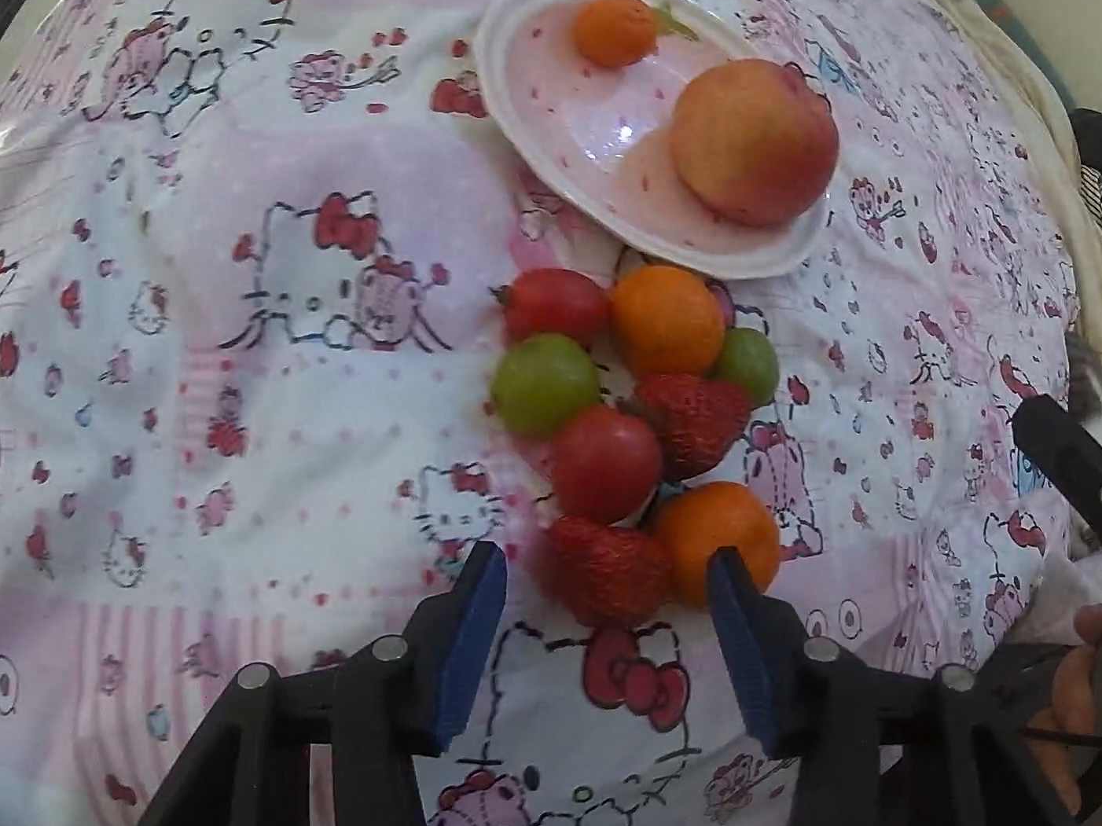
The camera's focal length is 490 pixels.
> Based on the photo, is the strawberry at (607, 570) narrow enough to grip with fingers that open to 0.9 inches?
no
> To get the green grape to the peach, which way does it have to go in the frame: down or up?
up
> Vertically in the frame, which direction is the tomato at (607, 464) from the peach: down or up?
down
> The small orange at (615, 31) won't move. To reach it, does the strawberry at (607, 570) go up or down in the image?
up
> Is it left or right that the peach needs to move in order to be horizontally centred in the image?
left
